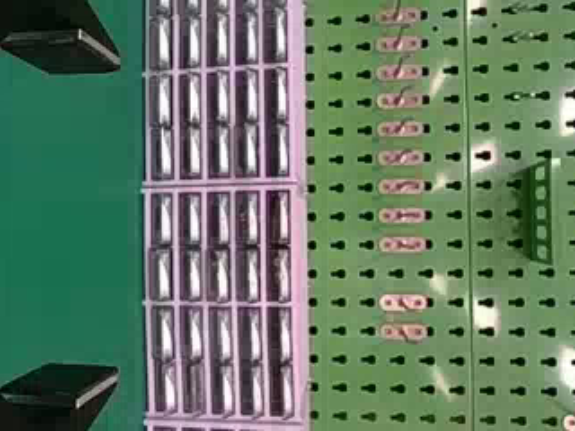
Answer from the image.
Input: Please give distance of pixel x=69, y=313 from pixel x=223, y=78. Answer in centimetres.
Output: Somewhere around 35.6cm.
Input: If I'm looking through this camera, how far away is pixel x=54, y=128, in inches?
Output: Around 16.1in.
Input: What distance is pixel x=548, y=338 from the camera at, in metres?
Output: It's roughly 0.617m from the lens.
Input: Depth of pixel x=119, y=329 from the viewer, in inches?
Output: The camera is 20.3in from pixel x=119, y=329.
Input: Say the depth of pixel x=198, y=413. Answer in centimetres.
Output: Maybe 55.3cm.
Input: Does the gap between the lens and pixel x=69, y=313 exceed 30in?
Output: no
